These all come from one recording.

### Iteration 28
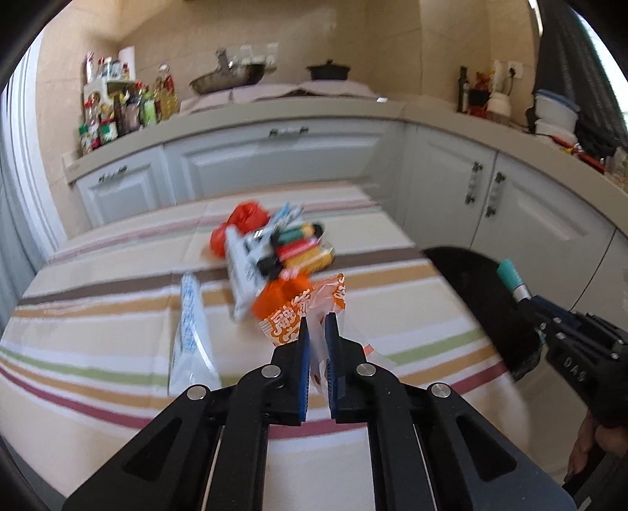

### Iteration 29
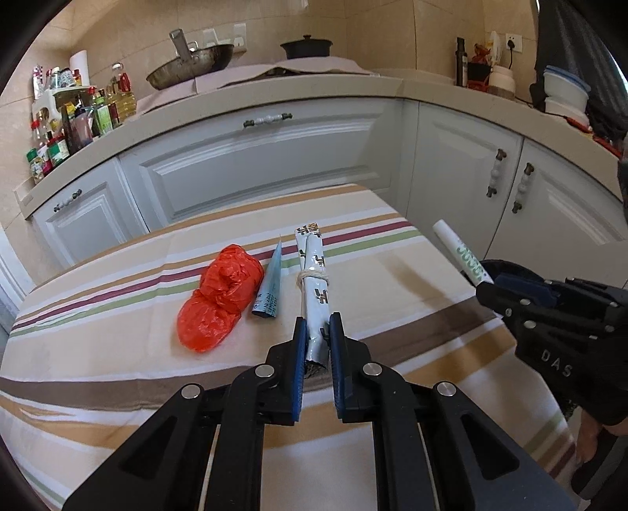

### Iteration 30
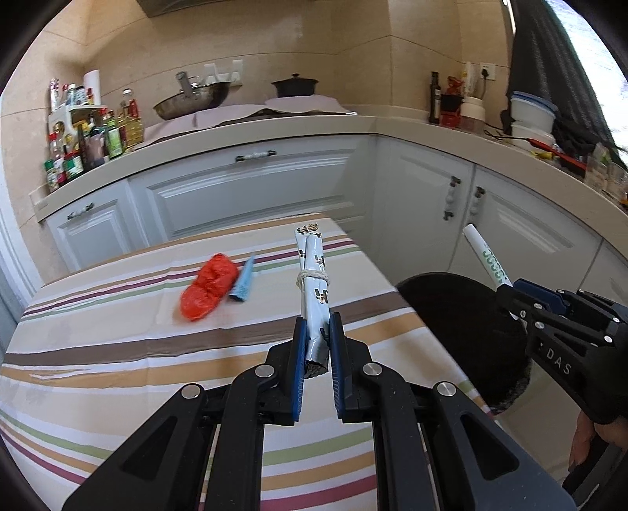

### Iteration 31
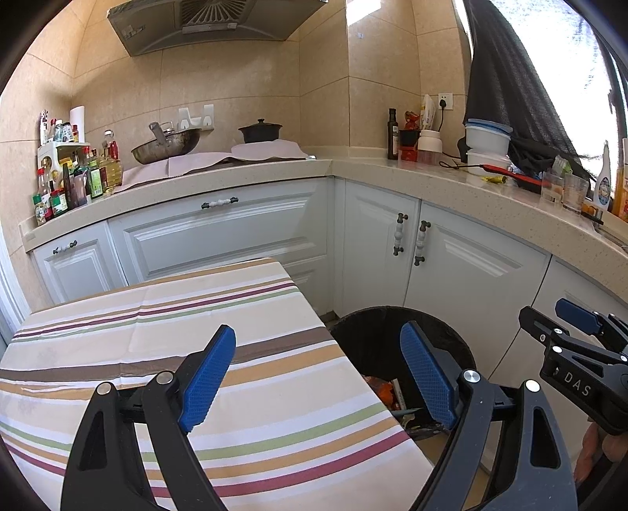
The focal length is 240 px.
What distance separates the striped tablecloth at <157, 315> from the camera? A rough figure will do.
approximately 33 centimetres
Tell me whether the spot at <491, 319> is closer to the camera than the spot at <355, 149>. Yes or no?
yes
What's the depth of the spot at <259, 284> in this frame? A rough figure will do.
approximately 42 centimetres
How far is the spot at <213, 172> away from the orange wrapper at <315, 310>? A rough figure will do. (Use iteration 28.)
approximately 70 centimetres
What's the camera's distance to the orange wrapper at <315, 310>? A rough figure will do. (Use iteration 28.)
approximately 12 centimetres
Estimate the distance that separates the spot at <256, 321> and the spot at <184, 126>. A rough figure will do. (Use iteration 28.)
approximately 64 centimetres
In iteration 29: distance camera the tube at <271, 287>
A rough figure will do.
approximately 19 centimetres
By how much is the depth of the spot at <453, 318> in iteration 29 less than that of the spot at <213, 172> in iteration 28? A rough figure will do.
49 centimetres
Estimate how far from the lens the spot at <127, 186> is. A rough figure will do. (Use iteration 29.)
approximately 45 centimetres
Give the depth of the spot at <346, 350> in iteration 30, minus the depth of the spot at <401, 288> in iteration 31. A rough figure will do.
-59 centimetres
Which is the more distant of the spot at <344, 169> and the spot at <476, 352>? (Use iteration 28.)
the spot at <344, 169>
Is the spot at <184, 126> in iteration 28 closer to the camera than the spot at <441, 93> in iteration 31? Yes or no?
yes
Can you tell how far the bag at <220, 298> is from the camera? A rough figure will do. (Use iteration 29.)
approximately 16 centimetres
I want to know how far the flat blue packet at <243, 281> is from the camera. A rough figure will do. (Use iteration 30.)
approximately 28 centimetres
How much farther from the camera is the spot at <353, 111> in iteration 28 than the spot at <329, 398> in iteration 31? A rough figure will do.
41 centimetres
